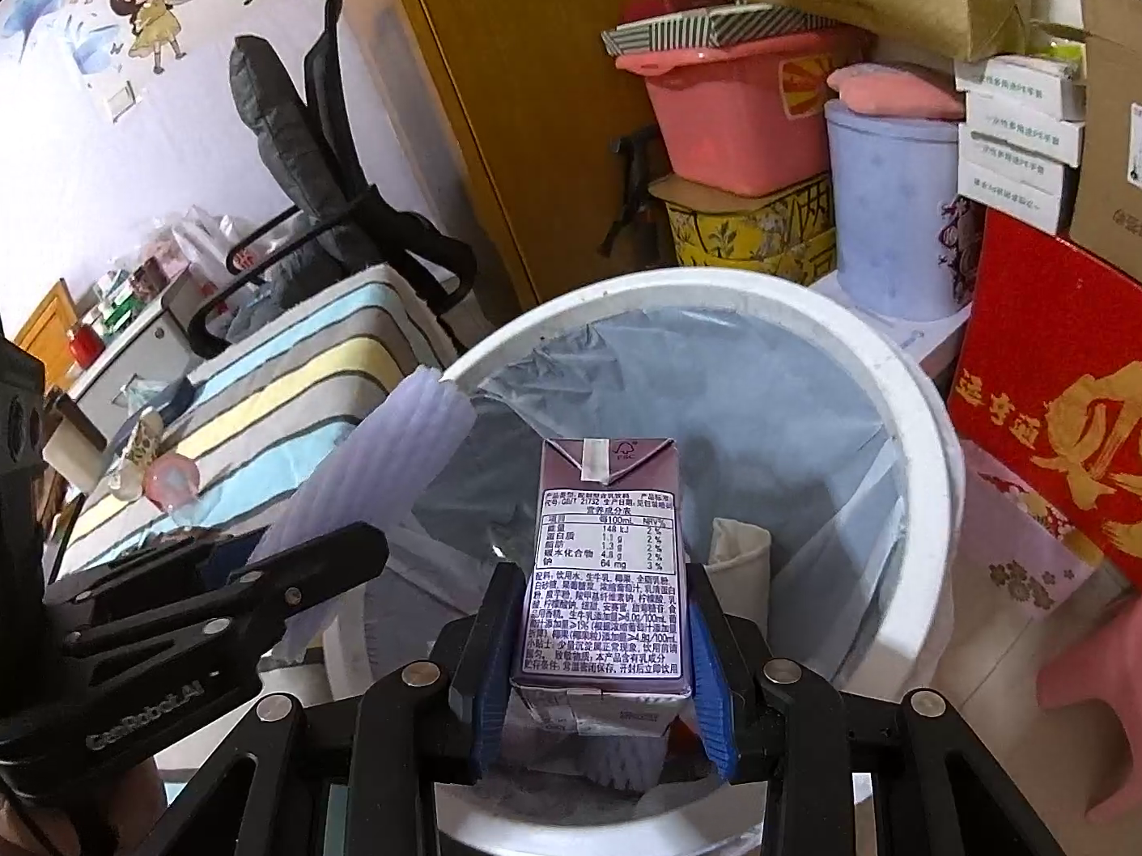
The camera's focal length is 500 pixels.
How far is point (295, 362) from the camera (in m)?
0.35
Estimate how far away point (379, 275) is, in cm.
42.8
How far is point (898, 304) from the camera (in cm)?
50.0
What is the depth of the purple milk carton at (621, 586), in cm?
10.5
